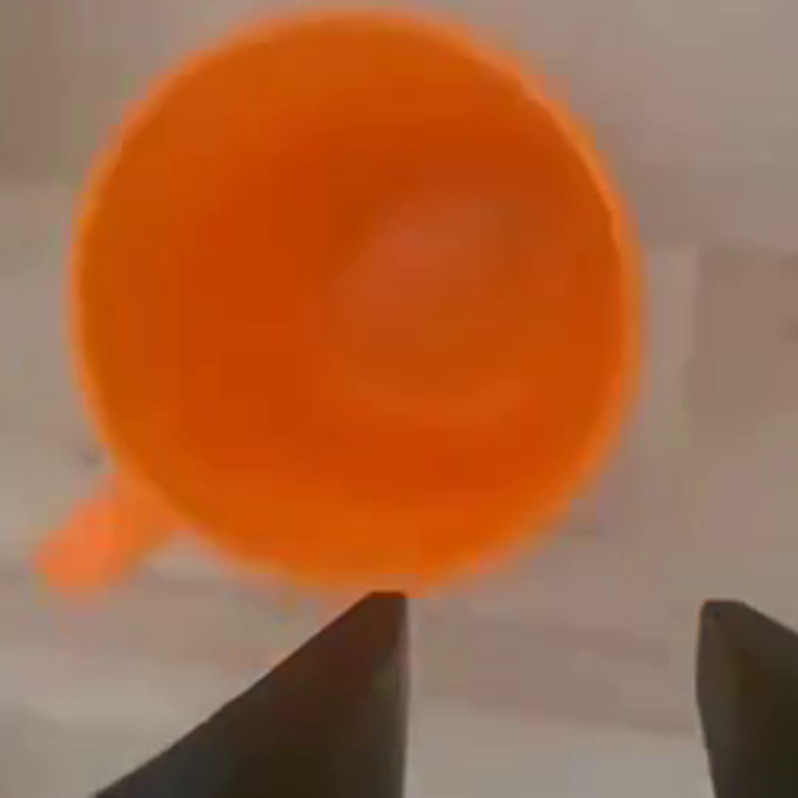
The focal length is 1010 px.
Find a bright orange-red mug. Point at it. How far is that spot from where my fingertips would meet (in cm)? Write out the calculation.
Where the fingertips would meet: at (571, 635), depth ≈ 10.9 cm
Bright orange-red mug: at (356, 285), depth ≈ 21.7 cm
Ahead = object depth - fingertip depth = 21.7 - 10.9 = 10.8 cm
Right of the fingertips ≈ -3.6 cm
Down from the fingertips ≈ -5.7 cm
Distance = sqrt(ahead^2 + right^2 + down^2) = sqrt(10.8^2 + (-3.6)^2 + (-5.7)^2) = 12.7 cm
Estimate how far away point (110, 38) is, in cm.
22.5
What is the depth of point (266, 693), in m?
0.076
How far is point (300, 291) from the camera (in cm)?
20.8
